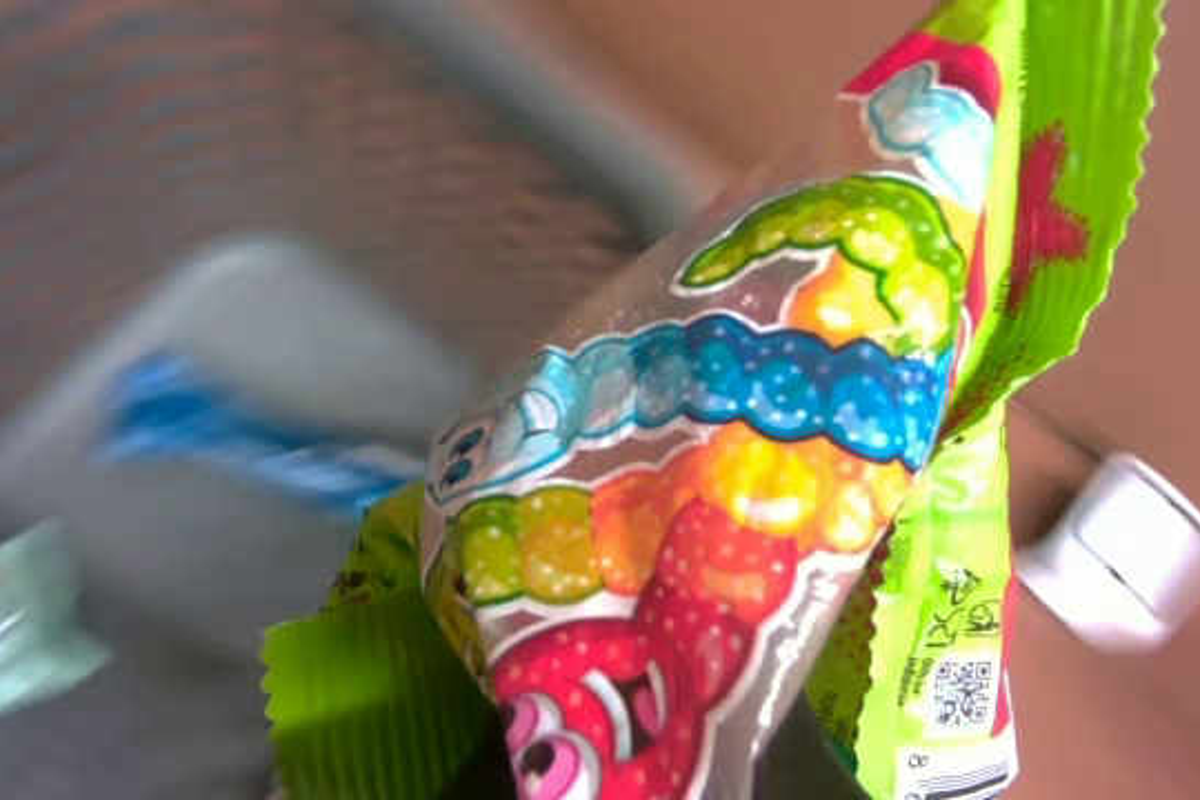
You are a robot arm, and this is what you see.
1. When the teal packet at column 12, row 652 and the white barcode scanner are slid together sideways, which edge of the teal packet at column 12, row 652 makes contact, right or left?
right
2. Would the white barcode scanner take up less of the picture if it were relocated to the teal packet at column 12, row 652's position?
no
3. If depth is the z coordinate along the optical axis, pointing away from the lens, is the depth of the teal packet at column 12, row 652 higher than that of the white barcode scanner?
no
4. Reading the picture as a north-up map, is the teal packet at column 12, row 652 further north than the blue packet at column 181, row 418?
no
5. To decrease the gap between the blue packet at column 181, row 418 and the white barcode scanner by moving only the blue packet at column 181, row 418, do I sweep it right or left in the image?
right
